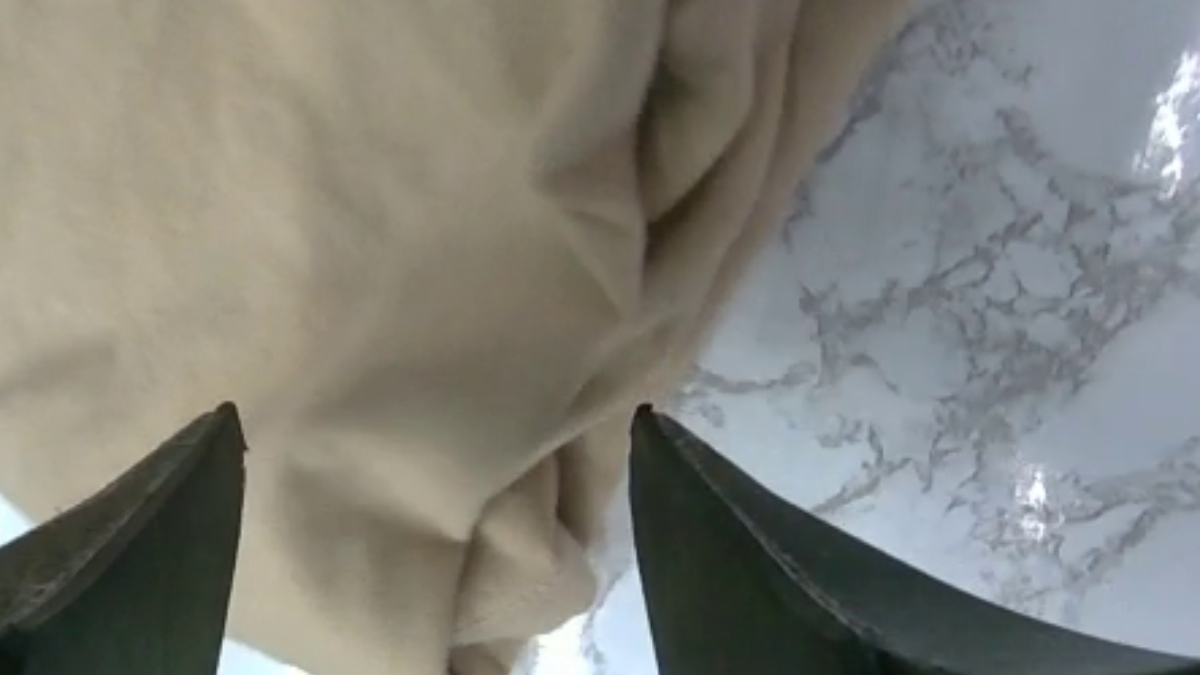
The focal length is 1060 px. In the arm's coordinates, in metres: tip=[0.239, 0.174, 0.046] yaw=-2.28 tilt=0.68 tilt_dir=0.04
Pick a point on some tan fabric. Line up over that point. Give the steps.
Tan fabric: pixel (323, 36)
Spot straight below the gripper: (484, 391)
Gap right in the picture ≈ -0.024 m
Gap up in the picture ≈ 0.053 m
Picture right, in the arm's axes = (cos(yaw), sin(yaw)) = (cos(-2.28), sin(-2.28)) = (-0.651, -0.759)
Picture up, in the arm's axes = (-sin(yaw), cos(yaw)) = (0.759, -0.651)
Move = gap right * picture right + gap up * picture up = -0.024 * (-0.651, -0.759) + 0.053 * (0.759, -0.651) = (0.056, -0.016) m
New position = tip + move = (0.239, 0.174) + (0.056, -0.016) = (0.295, 0.158) m
Length of the move = sqrt(0.056^2 + (-0.016)^2) = 0.058 m
Lined up already (within 0.02 m)? 0.058 >= 0.02, so no
